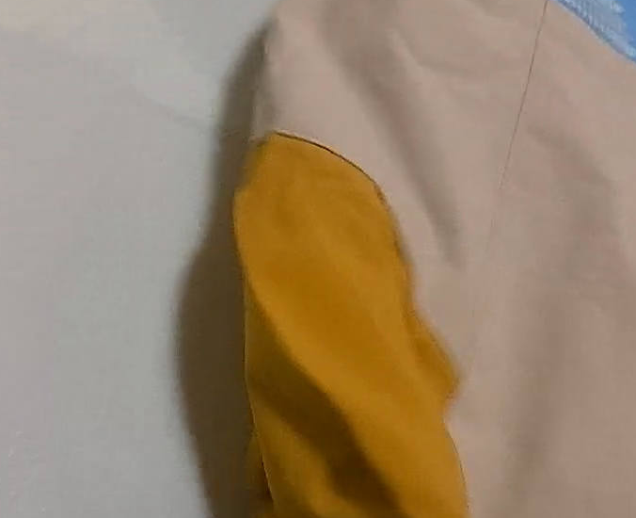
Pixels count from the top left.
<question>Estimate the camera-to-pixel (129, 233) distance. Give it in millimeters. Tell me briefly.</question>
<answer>The estimated depth of pixel (129, 233) from the camera is 177 mm.</answer>
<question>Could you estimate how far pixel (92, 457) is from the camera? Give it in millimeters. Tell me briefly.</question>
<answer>The camera is separated from pixel (92, 457) by 147 mm.</answer>
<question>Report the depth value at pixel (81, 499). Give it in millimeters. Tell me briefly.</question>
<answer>The camera is separated from pixel (81, 499) by 141 mm.</answer>
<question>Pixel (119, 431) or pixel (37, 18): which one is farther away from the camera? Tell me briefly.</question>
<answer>Ranking pixel (119, 431) and pixel (37, 18) by depth, the farther comes out as pixel (37, 18).</answer>
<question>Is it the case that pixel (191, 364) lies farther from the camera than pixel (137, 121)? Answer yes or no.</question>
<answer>No</answer>
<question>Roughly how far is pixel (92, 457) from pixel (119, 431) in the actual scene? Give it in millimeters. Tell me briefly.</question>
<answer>Taking depth into account, pixel (92, 457) and pixel (119, 431) are 9 mm apart.</answer>
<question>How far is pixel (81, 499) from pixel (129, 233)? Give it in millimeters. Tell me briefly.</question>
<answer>The direct distance between pixel (81, 499) and pixel (129, 233) works out to 69 mm.</answer>
